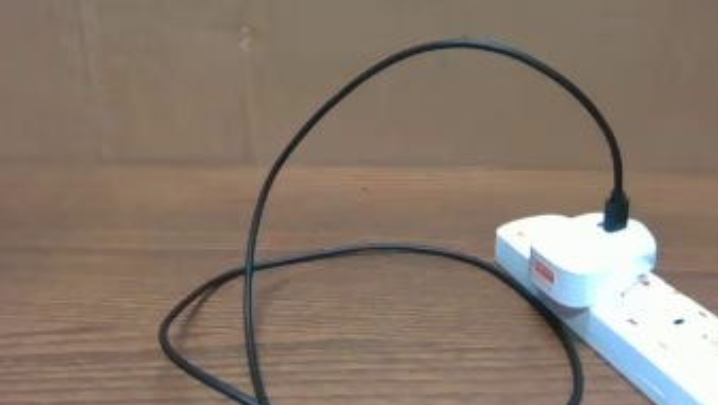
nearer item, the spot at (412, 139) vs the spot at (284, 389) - The spot at (284, 389).
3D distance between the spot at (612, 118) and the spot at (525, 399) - 32.0 cm.
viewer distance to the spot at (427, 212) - 54.9 cm.
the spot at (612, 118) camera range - 59.0 cm.
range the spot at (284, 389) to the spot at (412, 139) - 30.9 cm.
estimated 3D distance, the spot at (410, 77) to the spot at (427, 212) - 12.7 cm.
